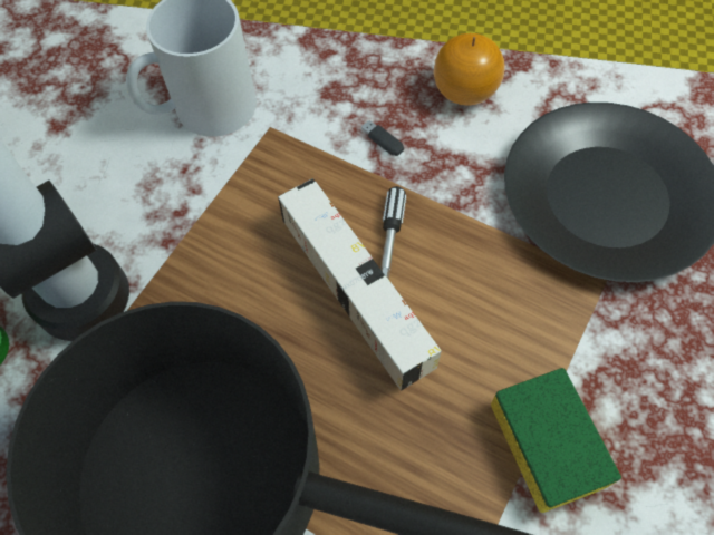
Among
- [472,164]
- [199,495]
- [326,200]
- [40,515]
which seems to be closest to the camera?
[40,515]

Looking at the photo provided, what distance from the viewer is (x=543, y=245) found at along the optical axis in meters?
0.630

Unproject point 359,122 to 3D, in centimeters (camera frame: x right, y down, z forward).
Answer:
(0.3, -15.1, 72.4)

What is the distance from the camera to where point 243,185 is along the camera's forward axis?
0.690m

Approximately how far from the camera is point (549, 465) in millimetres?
527

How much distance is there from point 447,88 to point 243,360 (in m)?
0.337

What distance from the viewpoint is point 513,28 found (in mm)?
1663

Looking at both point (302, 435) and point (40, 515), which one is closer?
point (40, 515)

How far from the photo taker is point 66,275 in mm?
557

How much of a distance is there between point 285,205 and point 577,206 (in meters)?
0.278

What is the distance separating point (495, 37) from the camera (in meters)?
1.650

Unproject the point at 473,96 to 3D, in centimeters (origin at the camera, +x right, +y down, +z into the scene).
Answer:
(11.6, -17.1, 69.5)

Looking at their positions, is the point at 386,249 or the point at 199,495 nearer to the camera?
the point at 199,495

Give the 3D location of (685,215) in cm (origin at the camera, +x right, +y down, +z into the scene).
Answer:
(30.8, -4.9, 65.4)

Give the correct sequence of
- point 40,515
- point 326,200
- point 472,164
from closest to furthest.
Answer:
point 40,515 < point 326,200 < point 472,164

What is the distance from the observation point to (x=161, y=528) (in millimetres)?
538

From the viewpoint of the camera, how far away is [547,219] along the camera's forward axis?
656 mm

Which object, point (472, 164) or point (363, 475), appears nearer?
point (363, 475)

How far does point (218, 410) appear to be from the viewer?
1.903 feet

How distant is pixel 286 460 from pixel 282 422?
0.031m

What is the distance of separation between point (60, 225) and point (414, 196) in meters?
0.323

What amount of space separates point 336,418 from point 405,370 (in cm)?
7.6

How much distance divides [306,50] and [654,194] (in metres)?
0.395
